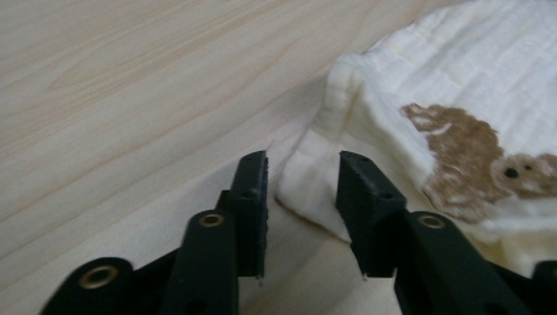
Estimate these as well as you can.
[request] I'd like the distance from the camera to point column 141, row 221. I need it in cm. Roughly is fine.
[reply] 11cm
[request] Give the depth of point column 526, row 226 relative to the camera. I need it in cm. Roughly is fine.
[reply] 9cm
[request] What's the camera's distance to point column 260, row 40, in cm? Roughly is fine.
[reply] 15cm
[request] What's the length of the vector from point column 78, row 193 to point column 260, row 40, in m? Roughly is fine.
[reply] 0.11m
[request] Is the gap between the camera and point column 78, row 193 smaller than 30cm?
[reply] yes
